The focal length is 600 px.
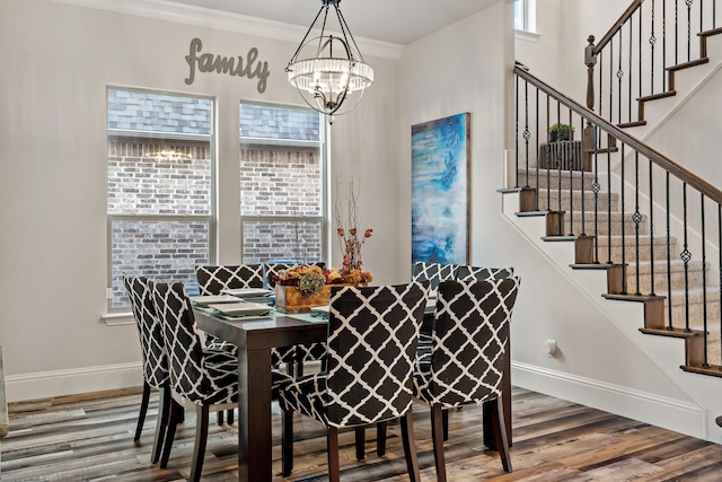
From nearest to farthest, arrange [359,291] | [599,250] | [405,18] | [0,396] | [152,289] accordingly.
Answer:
[0,396] < [359,291] < [152,289] < [599,250] < [405,18]

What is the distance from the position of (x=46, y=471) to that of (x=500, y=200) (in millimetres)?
3551

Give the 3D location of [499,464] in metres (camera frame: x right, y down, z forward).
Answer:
(0.72, 1.16, 3.13)

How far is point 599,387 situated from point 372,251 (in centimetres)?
257

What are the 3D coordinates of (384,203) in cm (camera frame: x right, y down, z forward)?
(23, -37, 600)

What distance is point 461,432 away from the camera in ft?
11.9

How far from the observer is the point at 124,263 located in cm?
479

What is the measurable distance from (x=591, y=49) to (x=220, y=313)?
13.8ft

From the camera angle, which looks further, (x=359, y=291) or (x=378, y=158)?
(x=378, y=158)

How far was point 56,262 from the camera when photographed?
14.7ft

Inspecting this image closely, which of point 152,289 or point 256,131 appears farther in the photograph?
point 256,131

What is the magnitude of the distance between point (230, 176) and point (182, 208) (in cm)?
49

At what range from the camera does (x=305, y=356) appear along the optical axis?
13.1 feet

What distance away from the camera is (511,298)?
9.59ft

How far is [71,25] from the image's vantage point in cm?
451

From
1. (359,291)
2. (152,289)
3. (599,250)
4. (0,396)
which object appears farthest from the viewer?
(599,250)

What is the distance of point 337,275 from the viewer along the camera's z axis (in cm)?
330

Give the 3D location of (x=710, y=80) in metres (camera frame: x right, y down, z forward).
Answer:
(2.75, -1.26, 4.75)

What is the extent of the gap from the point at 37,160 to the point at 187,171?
1.11 m

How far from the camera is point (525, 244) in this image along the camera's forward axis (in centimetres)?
460

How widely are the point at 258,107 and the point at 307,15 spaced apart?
35.2 inches

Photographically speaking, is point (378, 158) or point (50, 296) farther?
point (378, 158)

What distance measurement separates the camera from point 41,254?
4.43 metres
